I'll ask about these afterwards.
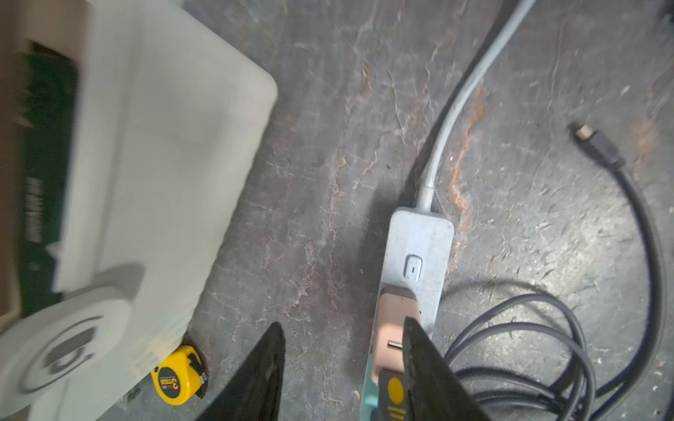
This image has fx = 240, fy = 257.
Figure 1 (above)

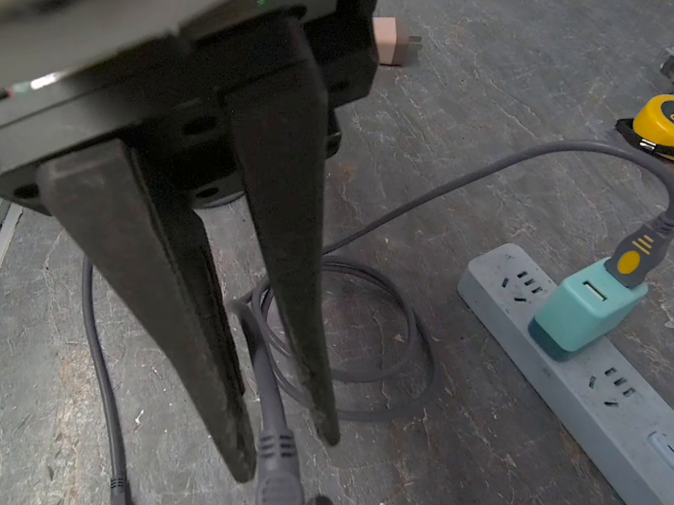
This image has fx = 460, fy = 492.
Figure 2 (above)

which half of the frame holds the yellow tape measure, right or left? Right.
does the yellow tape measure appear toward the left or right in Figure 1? Left.
